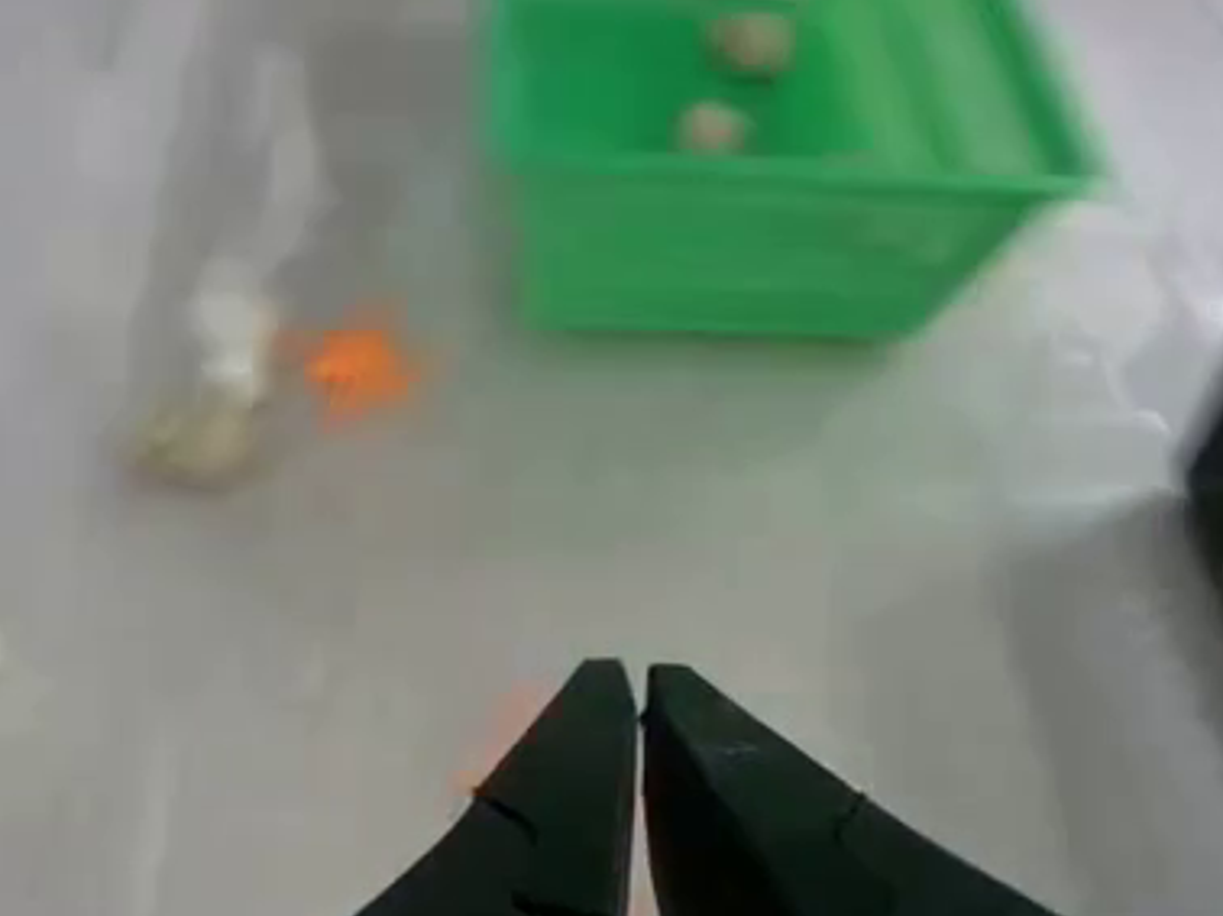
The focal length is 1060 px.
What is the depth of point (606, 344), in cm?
23.1
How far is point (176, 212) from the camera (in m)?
0.239
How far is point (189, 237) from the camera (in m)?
0.235
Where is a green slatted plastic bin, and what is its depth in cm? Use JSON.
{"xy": [816, 237], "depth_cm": 19.9}
